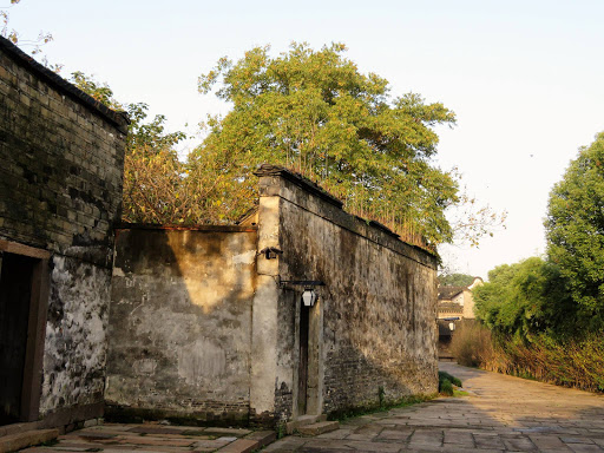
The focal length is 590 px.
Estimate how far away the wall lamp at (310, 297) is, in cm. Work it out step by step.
Edges: (309, 288), (309, 307)
Physical size ≈ 26.8 cm
Size in the image = 307 - 288 = 19 px
Depth = focal length * physical size / size in the image = 590 * 26.8 / 19 = 832.2 cm
